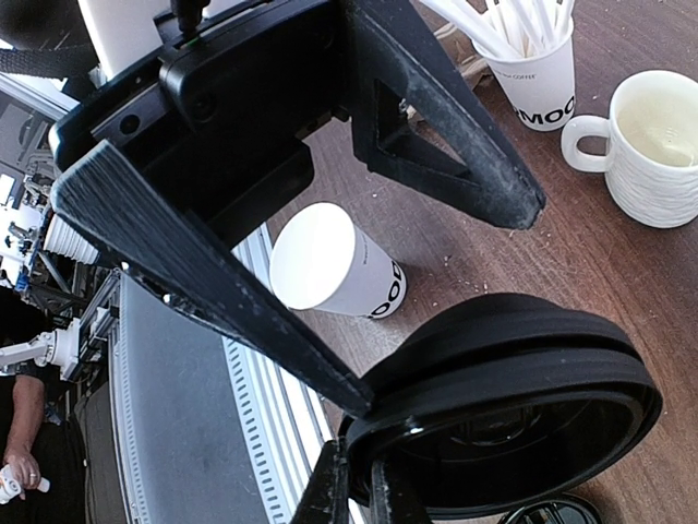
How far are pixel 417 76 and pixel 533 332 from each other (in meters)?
0.07

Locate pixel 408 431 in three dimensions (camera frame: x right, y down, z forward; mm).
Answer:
(11, 34, 67)

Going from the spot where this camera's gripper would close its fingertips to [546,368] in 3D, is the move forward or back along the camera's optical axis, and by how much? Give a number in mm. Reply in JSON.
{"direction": "back", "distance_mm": 32}

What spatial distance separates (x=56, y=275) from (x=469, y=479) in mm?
3979

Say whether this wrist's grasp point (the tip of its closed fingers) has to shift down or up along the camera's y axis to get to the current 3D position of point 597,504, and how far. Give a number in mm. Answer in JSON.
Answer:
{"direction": "down", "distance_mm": 131}

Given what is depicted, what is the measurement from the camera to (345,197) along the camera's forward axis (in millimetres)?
441

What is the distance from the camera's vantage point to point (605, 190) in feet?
0.88

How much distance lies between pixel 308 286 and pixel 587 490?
10.72 inches

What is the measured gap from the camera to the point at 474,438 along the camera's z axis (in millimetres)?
106

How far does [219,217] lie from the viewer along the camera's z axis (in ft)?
0.37

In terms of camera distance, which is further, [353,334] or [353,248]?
[353,334]

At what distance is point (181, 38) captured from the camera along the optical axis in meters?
0.08

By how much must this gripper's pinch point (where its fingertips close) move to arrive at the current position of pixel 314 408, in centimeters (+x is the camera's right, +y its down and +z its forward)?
(-4.4, 10.3, 27.6)

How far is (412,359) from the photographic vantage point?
0.08 m

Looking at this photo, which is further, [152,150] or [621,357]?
[152,150]

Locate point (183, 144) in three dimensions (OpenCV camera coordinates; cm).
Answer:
(-4.8, -3.2, 9.3)

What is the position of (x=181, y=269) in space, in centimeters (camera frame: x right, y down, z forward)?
(-3.2, 0.2, 6.4)

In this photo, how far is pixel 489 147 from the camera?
0.09m

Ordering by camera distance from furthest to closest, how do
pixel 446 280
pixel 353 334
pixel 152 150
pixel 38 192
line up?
pixel 38 192, pixel 353 334, pixel 446 280, pixel 152 150

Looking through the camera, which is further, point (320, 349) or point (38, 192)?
point (38, 192)

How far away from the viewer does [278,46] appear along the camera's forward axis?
3.43 inches

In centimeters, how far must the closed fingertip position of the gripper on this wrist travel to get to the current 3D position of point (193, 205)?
8.9

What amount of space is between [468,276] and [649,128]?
216 mm

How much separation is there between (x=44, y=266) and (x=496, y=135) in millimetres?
4081

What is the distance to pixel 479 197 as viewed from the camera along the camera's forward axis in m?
0.10

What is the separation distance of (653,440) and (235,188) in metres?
0.31

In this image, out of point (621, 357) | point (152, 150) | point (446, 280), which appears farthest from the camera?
point (446, 280)
